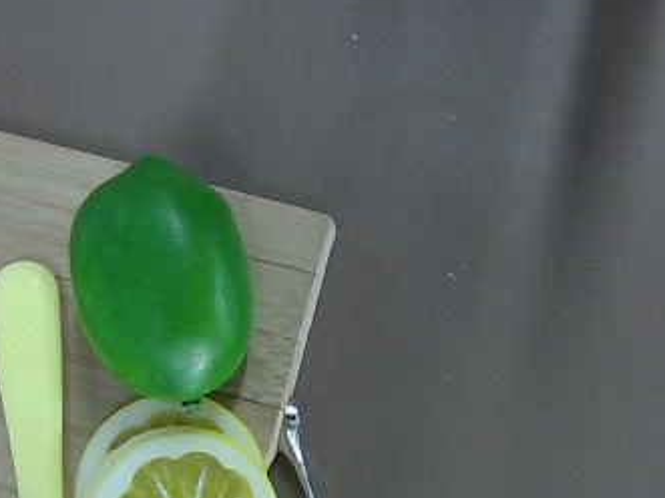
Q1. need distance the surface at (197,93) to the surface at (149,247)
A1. Roughly 9.3 centimeters

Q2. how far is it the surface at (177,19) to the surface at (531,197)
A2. Roughly 14.0 centimeters

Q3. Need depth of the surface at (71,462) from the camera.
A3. Roughly 29.1 centimeters

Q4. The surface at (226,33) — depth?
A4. Roughly 33.7 centimeters

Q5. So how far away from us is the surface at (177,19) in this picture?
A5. Roughly 33.9 centimeters

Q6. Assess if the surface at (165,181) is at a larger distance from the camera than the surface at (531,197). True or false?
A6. False

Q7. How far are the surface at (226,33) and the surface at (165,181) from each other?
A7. Roughly 9.0 centimeters

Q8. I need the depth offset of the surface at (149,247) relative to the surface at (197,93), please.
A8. Roughly -7.6 centimeters

